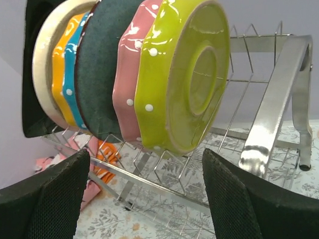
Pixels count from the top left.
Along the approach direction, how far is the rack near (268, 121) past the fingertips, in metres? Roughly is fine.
Roughly 0.04 metres
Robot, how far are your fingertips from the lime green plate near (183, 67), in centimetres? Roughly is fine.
Roughly 11 centimetres
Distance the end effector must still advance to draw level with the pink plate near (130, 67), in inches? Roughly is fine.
Roughly 4 inches
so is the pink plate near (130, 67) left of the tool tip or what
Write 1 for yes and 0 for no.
1
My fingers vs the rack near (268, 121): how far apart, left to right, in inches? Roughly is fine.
4 inches to the right
